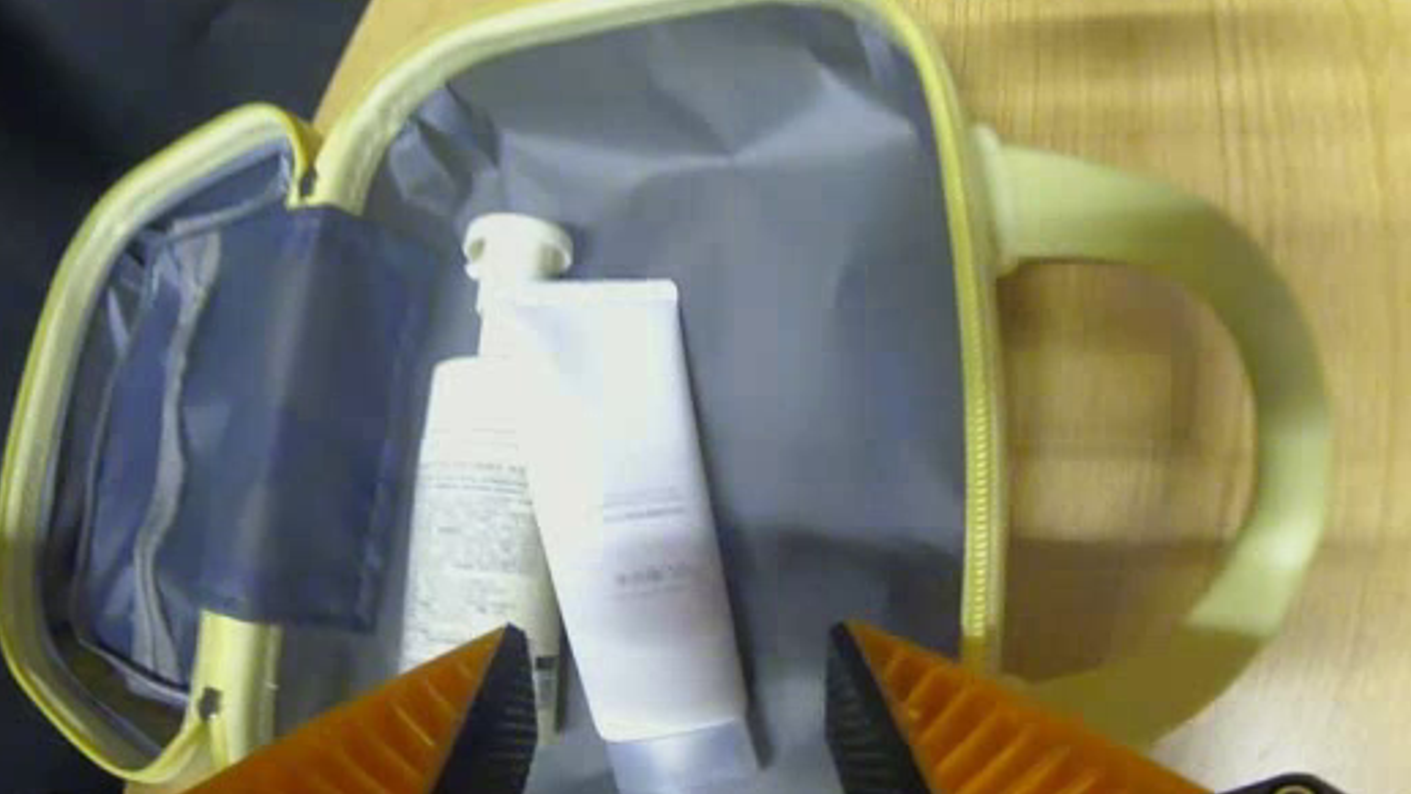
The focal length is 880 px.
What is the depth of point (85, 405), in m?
0.36
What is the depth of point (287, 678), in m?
0.22
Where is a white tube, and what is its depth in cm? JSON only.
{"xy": [579, 334], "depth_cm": 23.9}
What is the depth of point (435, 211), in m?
0.31
